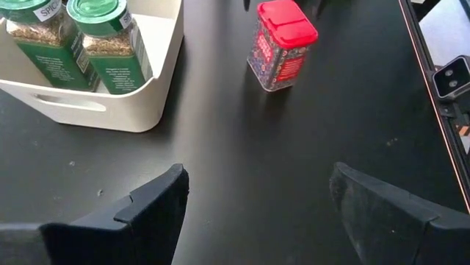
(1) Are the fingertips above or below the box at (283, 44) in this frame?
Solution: In the frame, the fingertips are below the box at (283, 44).
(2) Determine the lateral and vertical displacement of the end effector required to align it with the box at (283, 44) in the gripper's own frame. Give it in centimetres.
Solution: Shift 3.6 centimetres to the right and 6.0 centimetres up.
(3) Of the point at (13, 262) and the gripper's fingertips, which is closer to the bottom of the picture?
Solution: The point at (13, 262) is nearer the bottom of the picture than the gripper's fingertips.
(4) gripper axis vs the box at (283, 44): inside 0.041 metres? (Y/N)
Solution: N.
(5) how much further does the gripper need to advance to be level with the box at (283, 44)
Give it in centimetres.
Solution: That'd be 16.1 centimetres.
